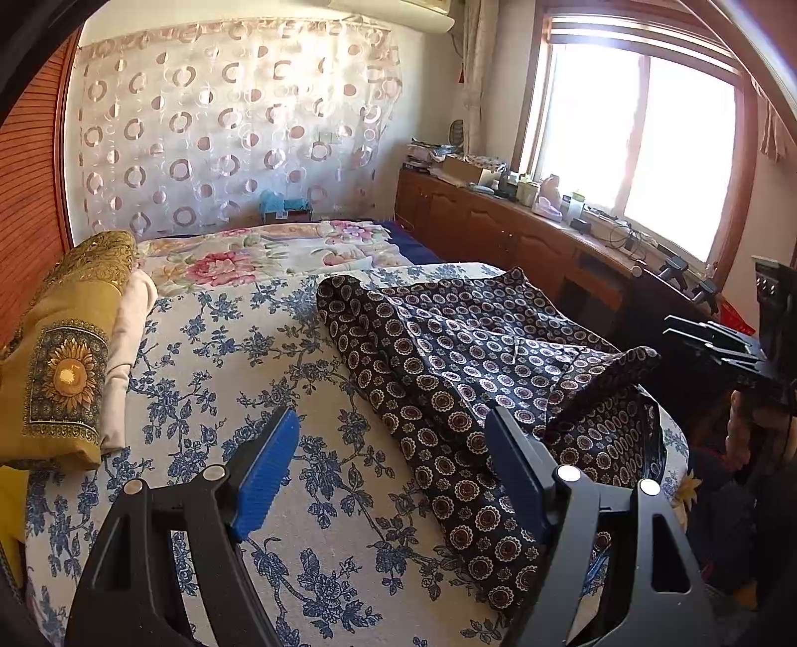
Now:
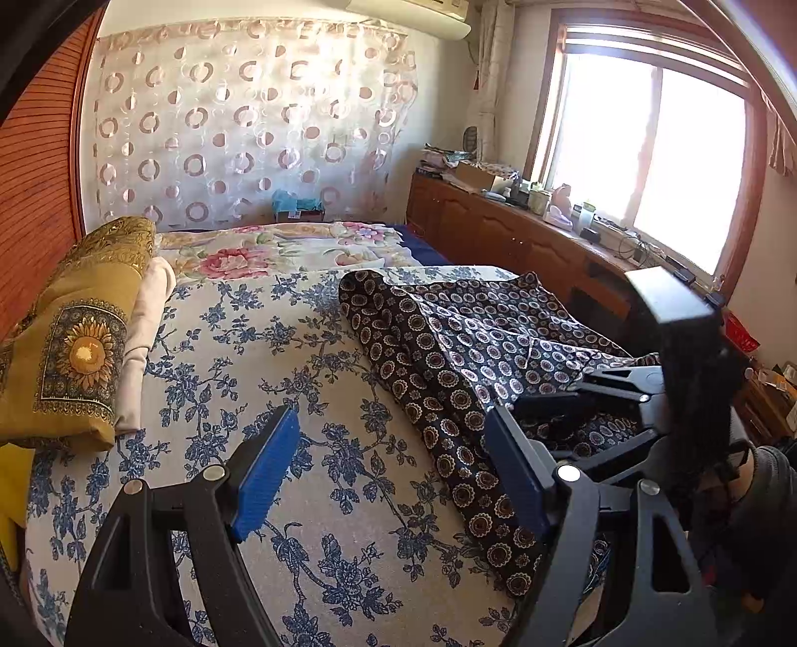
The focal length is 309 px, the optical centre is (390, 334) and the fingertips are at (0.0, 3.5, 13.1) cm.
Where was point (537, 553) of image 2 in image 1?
[520, 566]
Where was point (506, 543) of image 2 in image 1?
[488, 556]
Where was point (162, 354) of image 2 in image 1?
[144, 370]
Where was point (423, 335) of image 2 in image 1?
[401, 340]
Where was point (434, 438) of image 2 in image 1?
[411, 450]
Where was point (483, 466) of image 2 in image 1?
[467, 473]
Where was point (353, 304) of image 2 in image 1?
[331, 311]
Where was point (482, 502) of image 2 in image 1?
[463, 515]
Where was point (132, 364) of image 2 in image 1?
[114, 382]
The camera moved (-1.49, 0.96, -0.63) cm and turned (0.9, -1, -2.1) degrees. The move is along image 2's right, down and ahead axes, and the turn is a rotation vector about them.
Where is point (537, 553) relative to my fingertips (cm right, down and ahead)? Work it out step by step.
Same point in image 1: (520, 566)
Lens distortion: too large to triangulate
Depth by eye ~ 12.3 cm
Right of the camera ~ 8.0 cm
Down from the camera ~ 12.1 cm
Offset = (right, down, depth) - fingertips = (8.0, 12.1, 12.3) - (0.0, 3.5, 13.1) = (8.0, 8.6, -0.8) cm
Would the fingertips close on that exact spot? no
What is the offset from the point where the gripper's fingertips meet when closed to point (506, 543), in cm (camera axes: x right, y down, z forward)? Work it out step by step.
Same point in image 1: (488, 556)
Lens distortion: too large to triangulate
Depth by eye ~ 14.0 cm
Right of the camera ~ 6.8 cm
Down from the camera ~ 12.2 cm
Offset = (right, down, depth) - fingertips = (6.8, 12.2, 14.0) - (0.0, 3.5, 13.1) = (6.8, 8.7, 0.9) cm
Would the fingertips close on that exact spot? no
